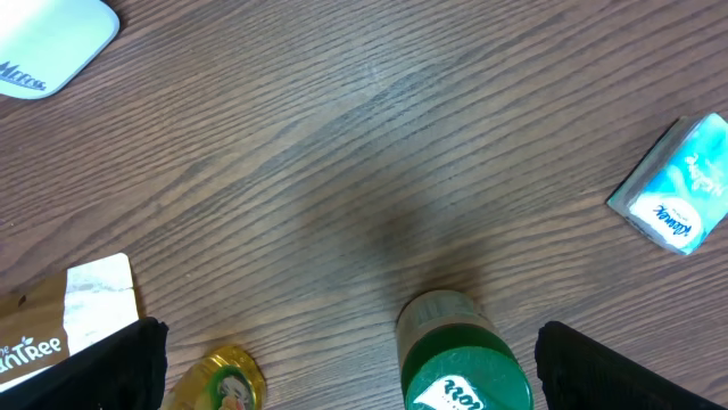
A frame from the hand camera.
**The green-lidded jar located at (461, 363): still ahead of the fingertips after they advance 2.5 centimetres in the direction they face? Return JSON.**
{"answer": true}

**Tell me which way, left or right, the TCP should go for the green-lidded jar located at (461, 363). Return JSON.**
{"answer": "right"}

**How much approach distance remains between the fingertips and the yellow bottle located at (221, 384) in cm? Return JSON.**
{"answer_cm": 9.4}

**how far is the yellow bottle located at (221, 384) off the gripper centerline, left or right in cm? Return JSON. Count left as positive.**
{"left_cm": 9.0}

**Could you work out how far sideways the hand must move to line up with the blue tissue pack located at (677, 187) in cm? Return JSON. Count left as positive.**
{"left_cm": -19.3}

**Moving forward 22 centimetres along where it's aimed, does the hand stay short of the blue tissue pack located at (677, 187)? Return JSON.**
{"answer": false}

